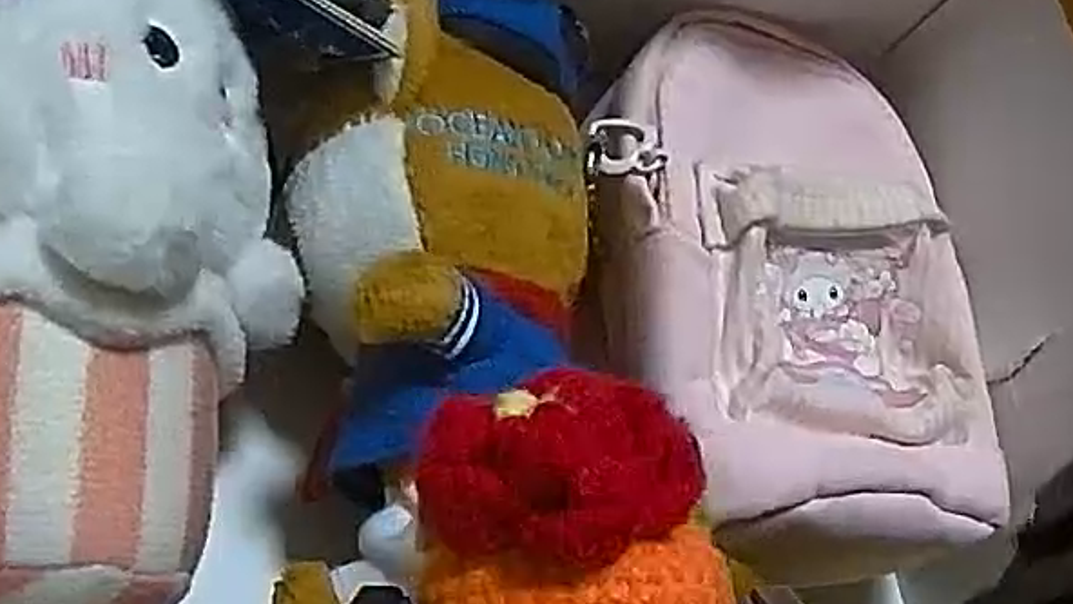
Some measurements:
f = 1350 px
- wondering how long the pink mini backpack is
(in cm)
- about 12.0 centimetres
- How far back from the lens is the pink mini backpack in cm?
- about 25.3 centimetres
